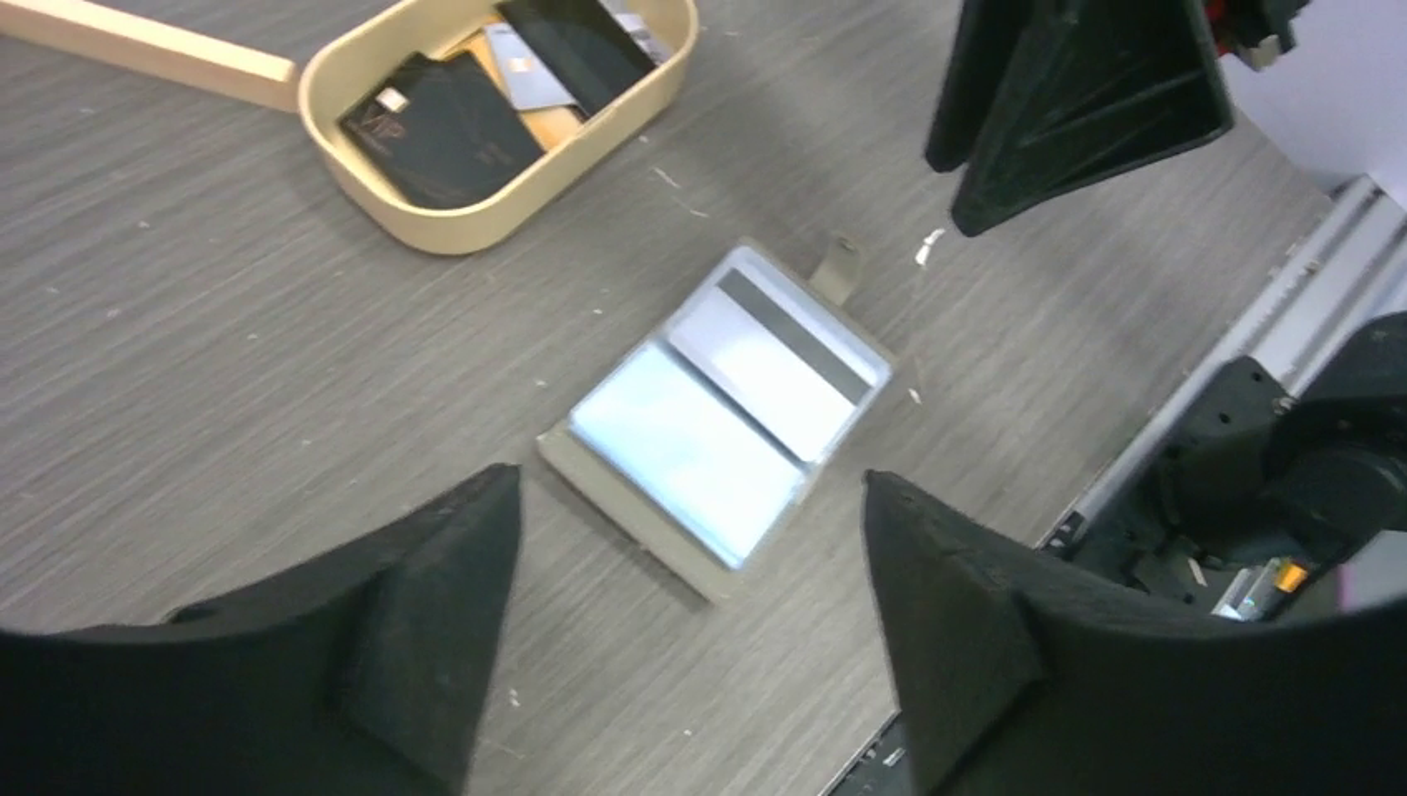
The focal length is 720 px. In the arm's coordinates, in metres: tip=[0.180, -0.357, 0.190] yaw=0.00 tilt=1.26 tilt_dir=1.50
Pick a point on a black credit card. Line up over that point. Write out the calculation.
Black credit card: pixel (437, 128)
Where the gripper would land: (605, 588)
Offset right in the image: about -0.092 m
Offset up in the image: about 0.202 m
Image right, in the arm's axes = (cos(yaw), sin(yaw)) = (cos(0.00), sin(0.00)) = (1.000, 0.000)
Image up, in the arm's axes = (-sin(yaw), cos(yaw)) = (0.000, 1.000)
Move = offset right * image right + offset up * image up = -0.092 * (1.000, 0.000) + 0.202 * (0.000, 1.000) = (-0.092, 0.202) m
Goal = tip + move = (0.180, -0.357) + (-0.092, 0.202) = (0.088, -0.155) m
Distance to move = sqrt((-0.092)^2 + 0.202^2) = 0.222 m
Lined up before the move (within 0.02 m)? 0.222 >= 0.02, so no
